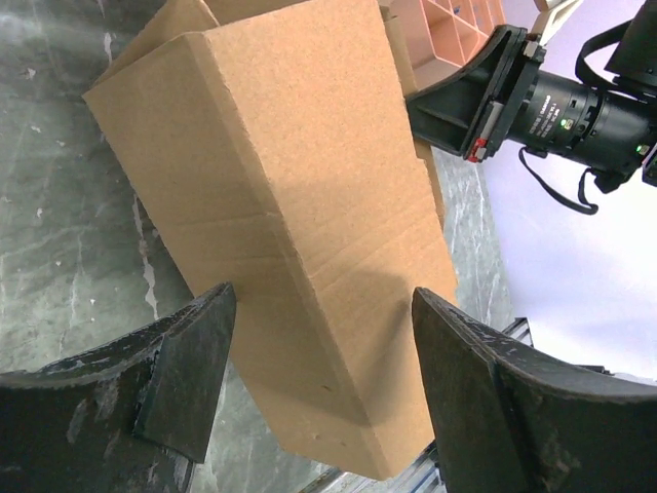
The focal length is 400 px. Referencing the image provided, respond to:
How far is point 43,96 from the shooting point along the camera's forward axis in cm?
20.7

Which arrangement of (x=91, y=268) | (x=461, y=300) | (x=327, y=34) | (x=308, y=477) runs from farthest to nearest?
1. (x=461, y=300)
2. (x=308, y=477)
3. (x=91, y=268)
4. (x=327, y=34)

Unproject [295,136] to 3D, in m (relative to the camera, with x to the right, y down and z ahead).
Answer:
(-0.010, -0.034, 0.122)

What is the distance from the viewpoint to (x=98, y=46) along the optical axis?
233 millimetres

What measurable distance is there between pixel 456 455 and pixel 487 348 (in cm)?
3.1

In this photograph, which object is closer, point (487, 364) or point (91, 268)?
point (487, 364)

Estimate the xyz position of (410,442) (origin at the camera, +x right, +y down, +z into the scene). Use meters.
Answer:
(0.035, 0.081, 0.167)

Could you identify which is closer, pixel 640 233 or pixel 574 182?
pixel 640 233

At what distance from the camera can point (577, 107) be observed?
29.9cm

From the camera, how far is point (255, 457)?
263 millimetres

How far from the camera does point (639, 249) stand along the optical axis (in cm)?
59.0

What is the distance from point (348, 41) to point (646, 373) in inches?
28.46

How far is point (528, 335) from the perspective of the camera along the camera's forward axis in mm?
705

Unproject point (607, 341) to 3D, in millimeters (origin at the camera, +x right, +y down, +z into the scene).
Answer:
(447, 147, 634)

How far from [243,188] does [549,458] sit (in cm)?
9.9

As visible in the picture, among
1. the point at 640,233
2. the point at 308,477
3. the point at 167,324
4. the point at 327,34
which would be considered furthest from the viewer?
the point at 640,233

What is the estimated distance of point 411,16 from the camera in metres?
0.385

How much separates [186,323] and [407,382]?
0.097 meters

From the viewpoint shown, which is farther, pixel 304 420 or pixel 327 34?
pixel 304 420

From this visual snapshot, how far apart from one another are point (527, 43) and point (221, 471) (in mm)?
352

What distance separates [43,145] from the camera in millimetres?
204

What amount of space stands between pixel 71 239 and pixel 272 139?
14.8 cm

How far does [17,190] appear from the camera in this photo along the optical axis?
192 millimetres
